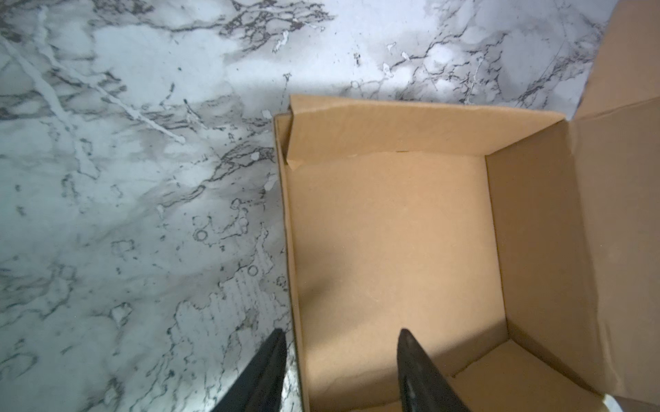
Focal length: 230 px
[request] What's the distance to the surface at (164, 28) from the camera position in centimeters?
[reply] About 12.0 centimeters.
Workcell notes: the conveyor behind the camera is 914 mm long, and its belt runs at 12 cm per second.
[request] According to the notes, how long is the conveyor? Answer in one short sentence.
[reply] The conveyor is 914 mm long.
[request] Tell me how far into the scene the box floor at (393, 231) sits, measured from the camera. (Unit: centimeters)
[reply] About 14.6 centimeters.
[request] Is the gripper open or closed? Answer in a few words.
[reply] It is open.
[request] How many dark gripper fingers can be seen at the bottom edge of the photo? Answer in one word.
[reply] Two
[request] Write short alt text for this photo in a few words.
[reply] Empty cardboard box on a marble-patterned surface
[request] How far from the camera would you say the surface at (267, 140) is in centimeters?
[reply] About 13.1 centimeters.
